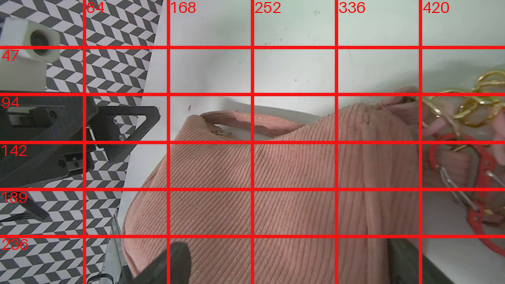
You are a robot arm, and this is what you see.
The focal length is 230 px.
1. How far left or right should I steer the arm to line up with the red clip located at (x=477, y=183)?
91 mm to the right
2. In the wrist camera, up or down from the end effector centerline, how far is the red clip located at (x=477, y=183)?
16 mm up
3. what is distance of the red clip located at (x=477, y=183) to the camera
102 mm
